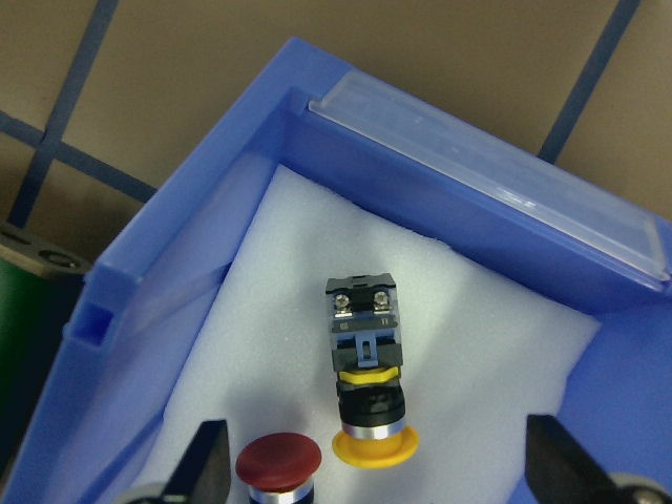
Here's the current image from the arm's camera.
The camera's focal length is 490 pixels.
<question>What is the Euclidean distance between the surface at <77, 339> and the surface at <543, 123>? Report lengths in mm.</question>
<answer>233 mm</answer>
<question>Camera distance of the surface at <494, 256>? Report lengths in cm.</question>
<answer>22.5 cm</answer>
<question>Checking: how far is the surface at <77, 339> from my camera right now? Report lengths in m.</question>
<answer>0.125 m</answer>
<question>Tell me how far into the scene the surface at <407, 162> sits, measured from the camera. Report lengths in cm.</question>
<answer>19.0 cm</answer>
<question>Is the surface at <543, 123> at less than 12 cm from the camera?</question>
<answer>no</answer>
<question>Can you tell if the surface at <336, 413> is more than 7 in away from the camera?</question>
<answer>yes</answer>
